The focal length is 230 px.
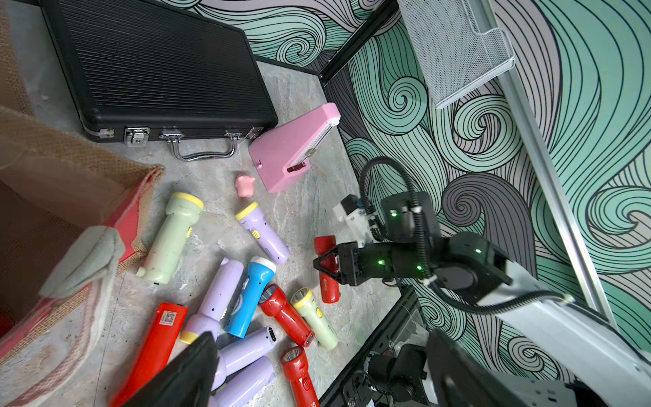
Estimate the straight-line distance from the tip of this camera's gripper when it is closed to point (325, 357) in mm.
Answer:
444

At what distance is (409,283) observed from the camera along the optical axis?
76.0 cm

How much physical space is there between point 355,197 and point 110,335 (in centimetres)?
39.2

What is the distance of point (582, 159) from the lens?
1.489ft

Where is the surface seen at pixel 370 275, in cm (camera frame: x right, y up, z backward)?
(8.3, -10.8, -38.6)

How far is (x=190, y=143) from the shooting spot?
0.408 metres

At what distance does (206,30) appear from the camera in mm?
423

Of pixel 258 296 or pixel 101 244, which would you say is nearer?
pixel 101 244

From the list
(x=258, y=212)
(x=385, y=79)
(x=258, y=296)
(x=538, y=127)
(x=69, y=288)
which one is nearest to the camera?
(x=69, y=288)

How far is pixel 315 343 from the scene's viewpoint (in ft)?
1.522

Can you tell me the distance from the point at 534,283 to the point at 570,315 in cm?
4.0

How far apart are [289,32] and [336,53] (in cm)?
19.3

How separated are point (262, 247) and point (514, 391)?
17.62 inches

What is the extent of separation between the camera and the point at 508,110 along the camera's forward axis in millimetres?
511

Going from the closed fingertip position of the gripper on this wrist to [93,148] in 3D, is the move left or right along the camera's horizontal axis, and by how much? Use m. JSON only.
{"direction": "left", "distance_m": 0.137}

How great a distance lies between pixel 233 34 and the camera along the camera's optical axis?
18.23 inches

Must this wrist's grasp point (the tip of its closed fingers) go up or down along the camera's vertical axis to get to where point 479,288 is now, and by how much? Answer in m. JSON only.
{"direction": "down", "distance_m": 0.044}

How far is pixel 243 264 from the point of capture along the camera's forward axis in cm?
41.4

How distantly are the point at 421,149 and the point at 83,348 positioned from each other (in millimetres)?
716

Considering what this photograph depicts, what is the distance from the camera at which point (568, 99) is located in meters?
0.448

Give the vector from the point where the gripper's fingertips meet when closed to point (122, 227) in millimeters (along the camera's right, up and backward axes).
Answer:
(-129, 38, -52)

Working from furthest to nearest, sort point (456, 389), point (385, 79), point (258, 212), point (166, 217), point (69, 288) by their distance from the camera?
point (385, 79) > point (258, 212) > point (166, 217) > point (69, 288) > point (456, 389)

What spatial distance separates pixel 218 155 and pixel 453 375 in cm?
44.7

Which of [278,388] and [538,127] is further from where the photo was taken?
[538,127]

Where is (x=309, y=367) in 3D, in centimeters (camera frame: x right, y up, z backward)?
(-2.3, -28.8, -44.1)

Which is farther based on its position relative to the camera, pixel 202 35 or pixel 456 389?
pixel 202 35

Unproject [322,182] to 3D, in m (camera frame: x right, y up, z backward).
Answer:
(0.002, 0.063, -0.612)
